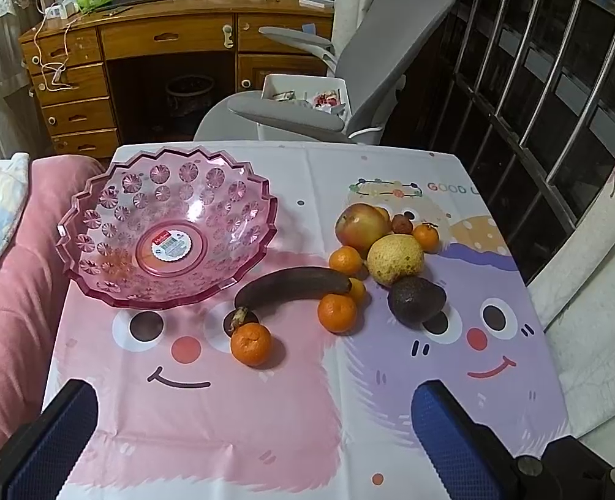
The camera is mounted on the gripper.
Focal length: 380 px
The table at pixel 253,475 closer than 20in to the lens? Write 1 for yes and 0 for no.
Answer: 1
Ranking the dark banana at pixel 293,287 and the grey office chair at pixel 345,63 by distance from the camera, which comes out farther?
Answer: The grey office chair
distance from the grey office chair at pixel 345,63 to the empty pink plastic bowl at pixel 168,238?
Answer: 32.3in
